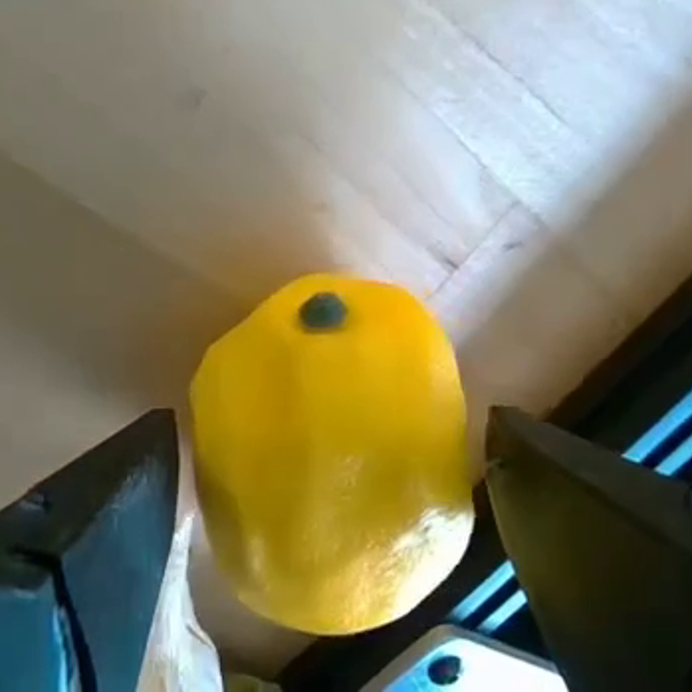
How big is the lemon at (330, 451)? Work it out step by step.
Real size ≈ 5.8 cm
Opposite edges: (314, 276), (348, 632)
Size in pixels = sqrt((348 - 314)^2 + (632 - 276)^2) = 358 px
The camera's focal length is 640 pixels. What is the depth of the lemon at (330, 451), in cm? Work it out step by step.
Distance = focal length * real size / size in pixels = 640 * 5.8 / 358 = 10.4 cm
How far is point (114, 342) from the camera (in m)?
0.121
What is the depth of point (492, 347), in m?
0.145
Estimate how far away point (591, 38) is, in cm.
11.4
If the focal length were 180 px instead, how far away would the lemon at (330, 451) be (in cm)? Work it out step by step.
Distance = focal length * real size / size in pixels = 180 * 5.8 / 358 = 2.9 cm
